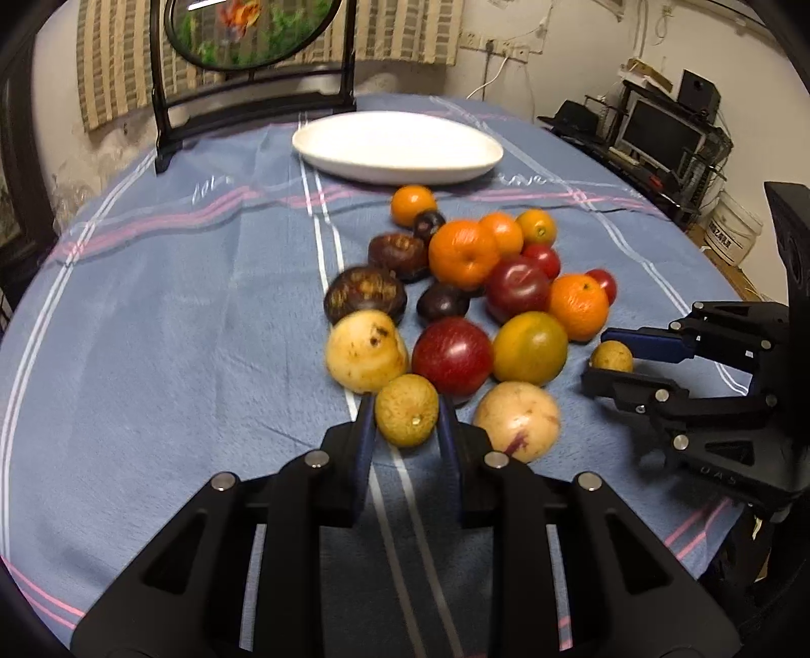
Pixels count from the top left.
(1) How wide must the gripper open to fit around the yellow-green fruit seen at 406,405? I need it in inches.
Solution: Approx. 0.9 in
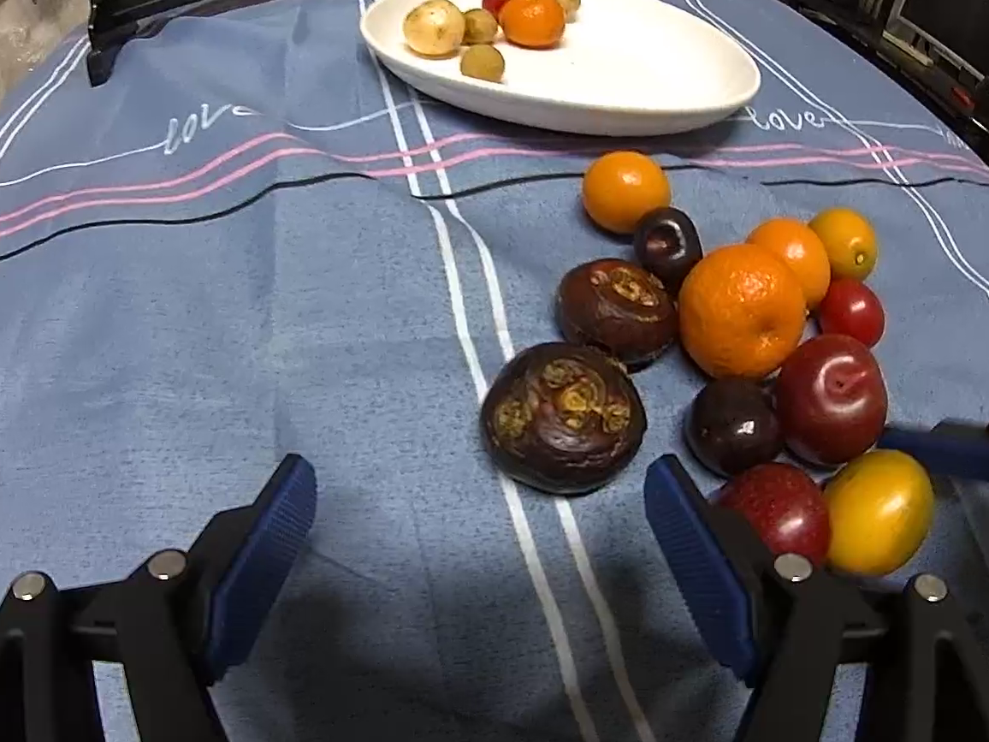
(2) How wide must the gripper open to fit around the dark brown fruit seen at 561,417? I need it in inches.
Solution: Approx. 1.7 in
